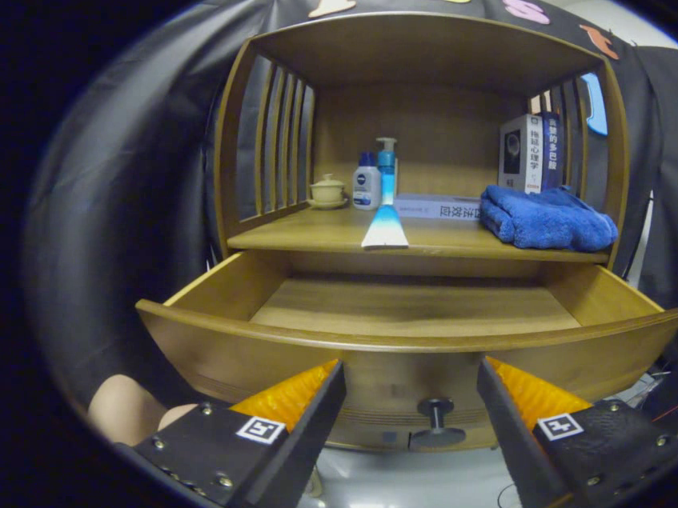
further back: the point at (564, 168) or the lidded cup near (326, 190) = the lidded cup near (326, 190)
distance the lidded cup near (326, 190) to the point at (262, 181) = 158 mm
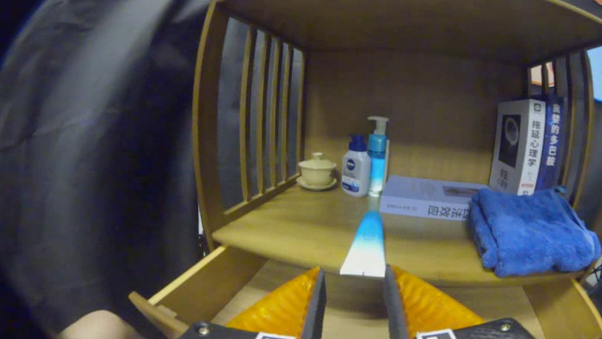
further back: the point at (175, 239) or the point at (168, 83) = the point at (175, 239)
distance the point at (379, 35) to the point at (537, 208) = 446 mm
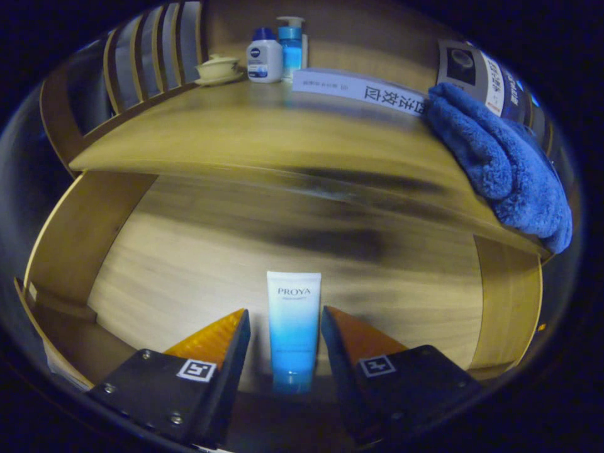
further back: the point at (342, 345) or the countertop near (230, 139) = the countertop near (230, 139)
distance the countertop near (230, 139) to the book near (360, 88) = 173 mm
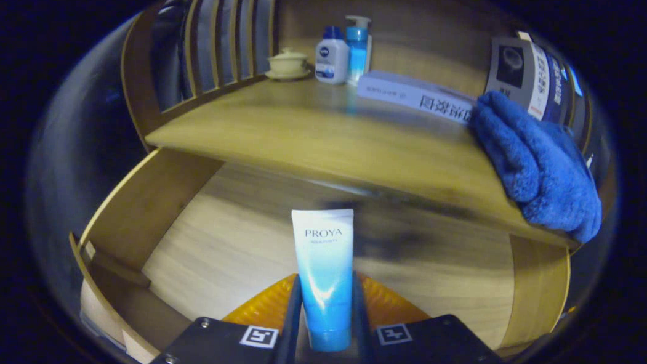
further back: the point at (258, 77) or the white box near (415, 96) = the point at (258, 77)
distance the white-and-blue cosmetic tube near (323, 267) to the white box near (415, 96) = 244 mm
